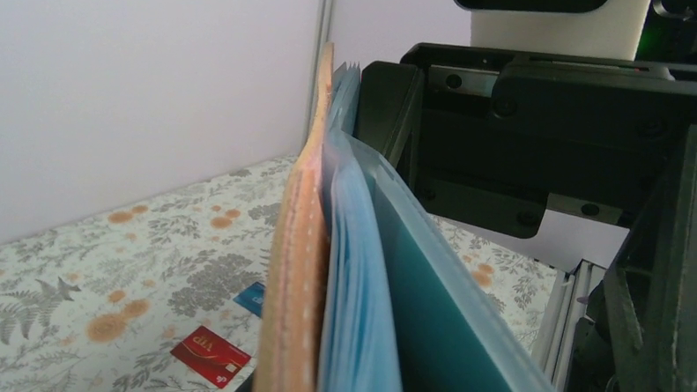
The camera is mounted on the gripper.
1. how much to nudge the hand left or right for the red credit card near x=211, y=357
Left 145mm.
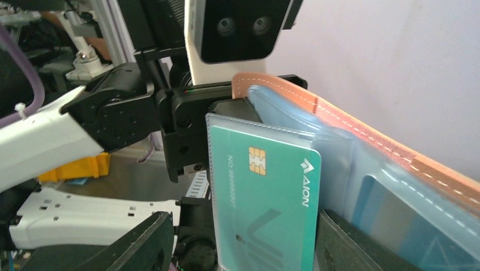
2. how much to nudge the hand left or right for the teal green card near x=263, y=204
Right 7mm.
